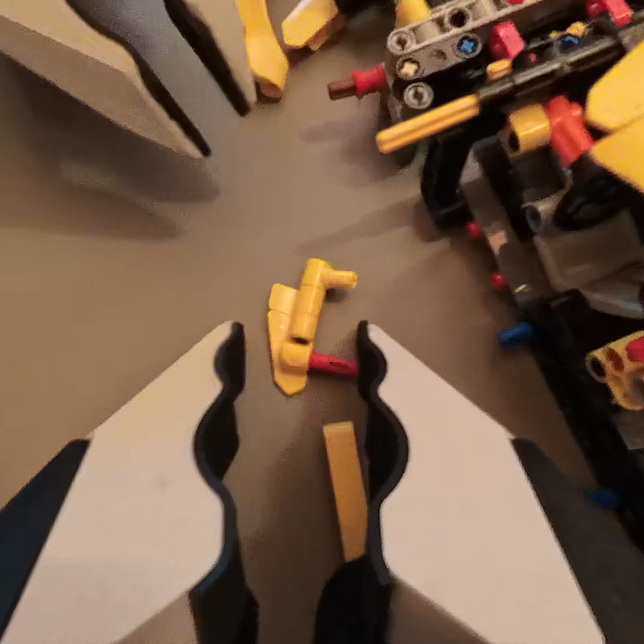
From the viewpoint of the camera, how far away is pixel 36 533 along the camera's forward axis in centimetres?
7.2

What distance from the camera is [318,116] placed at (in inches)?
7.00

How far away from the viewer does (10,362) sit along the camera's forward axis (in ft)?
0.51

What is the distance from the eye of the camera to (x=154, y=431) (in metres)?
0.09

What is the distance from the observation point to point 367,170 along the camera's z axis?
0.564 ft

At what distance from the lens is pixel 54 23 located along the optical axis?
119 millimetres

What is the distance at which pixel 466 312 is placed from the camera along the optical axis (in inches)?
6.22

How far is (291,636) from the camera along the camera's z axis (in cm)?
13.3
